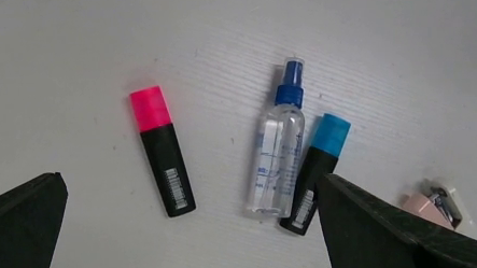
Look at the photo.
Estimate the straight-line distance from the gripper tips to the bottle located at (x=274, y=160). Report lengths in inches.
The bottle located at (x=274, y=160) is 8.0in away.

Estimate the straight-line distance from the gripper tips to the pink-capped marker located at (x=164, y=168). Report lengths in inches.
The pink-capped marker located at (x=164, y=168) is 7.4in away.

